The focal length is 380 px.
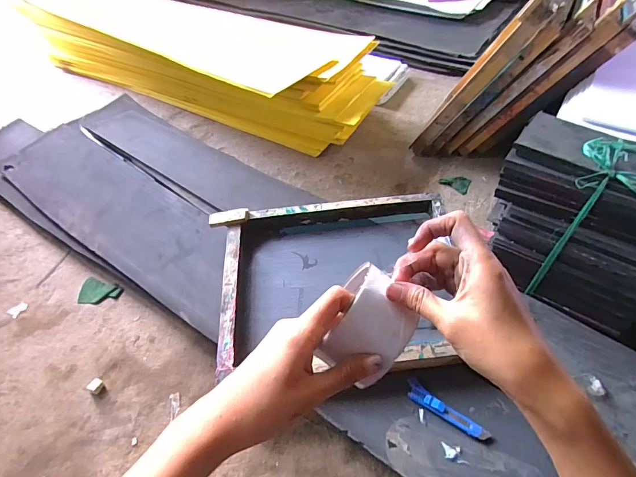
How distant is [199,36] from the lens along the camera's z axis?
1.64 m

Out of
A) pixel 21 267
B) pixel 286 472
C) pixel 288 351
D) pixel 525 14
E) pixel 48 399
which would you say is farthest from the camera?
pixel 21 267

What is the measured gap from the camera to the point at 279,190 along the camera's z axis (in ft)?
3.21

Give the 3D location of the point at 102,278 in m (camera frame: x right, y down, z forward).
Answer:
(-0.492, 0.092, 0.895)

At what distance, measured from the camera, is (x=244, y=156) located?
46.95 inches

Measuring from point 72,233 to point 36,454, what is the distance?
1.559 ft

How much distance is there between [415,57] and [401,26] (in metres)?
0.28

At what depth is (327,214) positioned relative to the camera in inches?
35.34

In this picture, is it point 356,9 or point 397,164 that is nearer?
point 397,164

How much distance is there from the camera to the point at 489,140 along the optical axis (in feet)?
3.62

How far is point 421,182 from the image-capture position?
1099 millimetres

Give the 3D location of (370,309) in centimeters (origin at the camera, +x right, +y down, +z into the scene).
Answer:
(3.7, 4.9, 25.9)

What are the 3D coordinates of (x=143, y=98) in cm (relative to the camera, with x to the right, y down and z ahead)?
(-64.8, -52.4, 145.1)

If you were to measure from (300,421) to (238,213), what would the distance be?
18.10 inches

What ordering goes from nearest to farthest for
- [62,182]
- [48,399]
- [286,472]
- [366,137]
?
[286,472], [48,399], [62,182], [366,137]

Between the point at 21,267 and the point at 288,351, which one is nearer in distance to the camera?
the point at 288,351

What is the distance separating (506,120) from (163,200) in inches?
37.50

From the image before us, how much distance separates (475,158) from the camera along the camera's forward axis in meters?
1.16

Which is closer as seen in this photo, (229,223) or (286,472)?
(286,472)

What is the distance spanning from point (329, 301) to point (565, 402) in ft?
0.48

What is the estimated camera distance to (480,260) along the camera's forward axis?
229 mm

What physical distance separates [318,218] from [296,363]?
677 mm

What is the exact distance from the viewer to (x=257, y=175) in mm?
1022
